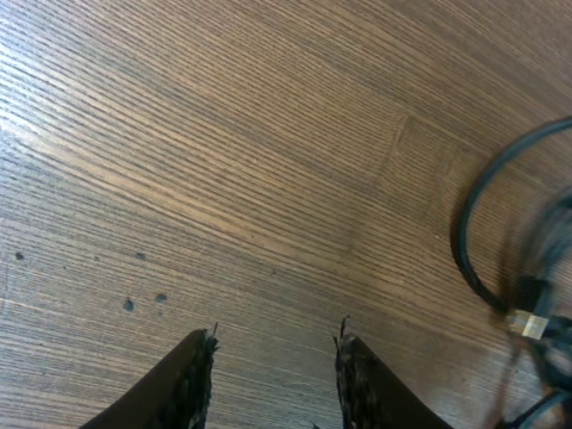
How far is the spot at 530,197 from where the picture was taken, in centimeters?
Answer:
Depth: 24.1 cm.
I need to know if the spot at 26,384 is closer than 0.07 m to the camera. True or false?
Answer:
false
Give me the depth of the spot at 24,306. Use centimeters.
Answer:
Looks like 15.7 cm.
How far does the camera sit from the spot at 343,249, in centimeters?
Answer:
About 20.2 cm from the camera.
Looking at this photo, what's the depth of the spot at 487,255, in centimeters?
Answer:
Depth: 23.4 cm.
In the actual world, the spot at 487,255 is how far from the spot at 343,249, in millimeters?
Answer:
Best guess: 97 mm.
